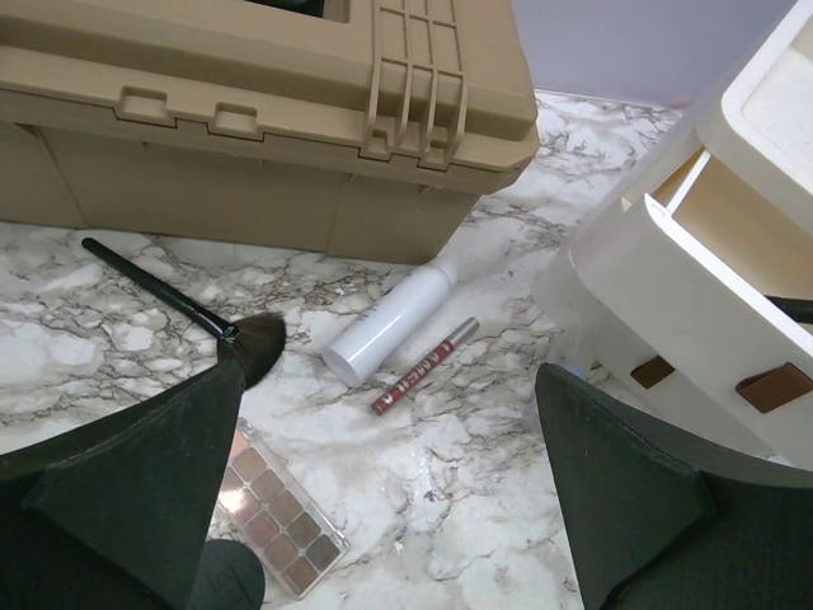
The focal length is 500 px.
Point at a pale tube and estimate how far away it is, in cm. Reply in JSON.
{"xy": [388, 324], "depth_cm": 41.7}
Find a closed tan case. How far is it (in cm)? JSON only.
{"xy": [254, 116], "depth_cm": 29.3}
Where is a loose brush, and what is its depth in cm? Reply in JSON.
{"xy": [192, 305], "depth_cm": 40.8}
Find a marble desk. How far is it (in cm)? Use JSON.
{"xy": [482, 508], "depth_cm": 41.4}
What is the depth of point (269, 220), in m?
0.415
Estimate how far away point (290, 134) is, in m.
0.296
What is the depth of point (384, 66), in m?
0.291
